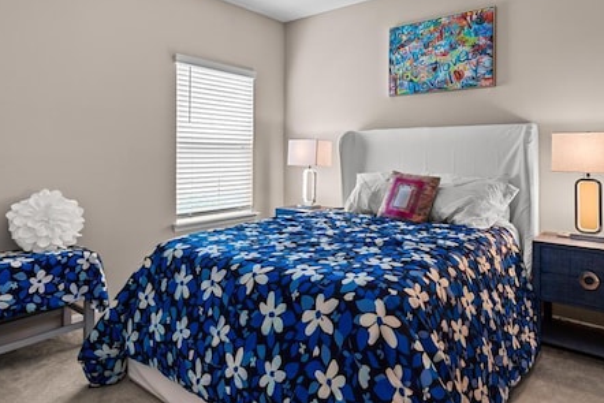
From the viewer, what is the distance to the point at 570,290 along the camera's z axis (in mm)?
2482

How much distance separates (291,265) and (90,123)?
226cm

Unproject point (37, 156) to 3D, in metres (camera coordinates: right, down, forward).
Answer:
(-1.77, -0.31, 3.03)

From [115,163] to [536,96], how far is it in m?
3.23

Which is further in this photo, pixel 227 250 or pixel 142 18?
pixel 142 18

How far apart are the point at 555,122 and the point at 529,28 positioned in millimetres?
731

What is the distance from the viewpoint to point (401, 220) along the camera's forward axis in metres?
2.90

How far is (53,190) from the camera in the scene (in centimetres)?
311

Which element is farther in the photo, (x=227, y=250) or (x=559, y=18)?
(x=559, y=18)

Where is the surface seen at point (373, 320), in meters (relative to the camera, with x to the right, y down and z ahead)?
(0.24, 0.40, 1.46)

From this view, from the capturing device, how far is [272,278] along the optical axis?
1.76 metres

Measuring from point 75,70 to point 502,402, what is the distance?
3.36 m

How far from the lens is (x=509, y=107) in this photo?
315 cm

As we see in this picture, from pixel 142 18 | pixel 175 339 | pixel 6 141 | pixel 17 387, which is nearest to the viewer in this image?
pixel 175 339

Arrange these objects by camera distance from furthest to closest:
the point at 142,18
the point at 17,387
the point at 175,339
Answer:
the point at 142,18 → the point at 17,387 → the point at 175,339

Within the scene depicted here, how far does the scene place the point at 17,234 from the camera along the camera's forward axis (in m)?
2.81

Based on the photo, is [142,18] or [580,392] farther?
[142,18]

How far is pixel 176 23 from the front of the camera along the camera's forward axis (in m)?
3.70

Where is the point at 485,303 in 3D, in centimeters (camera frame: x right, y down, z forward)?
(87, 48, 201)

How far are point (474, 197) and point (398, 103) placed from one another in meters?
1.33

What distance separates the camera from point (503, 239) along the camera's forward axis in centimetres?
250

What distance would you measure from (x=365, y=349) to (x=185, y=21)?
334 cm

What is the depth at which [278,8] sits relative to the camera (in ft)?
13.9
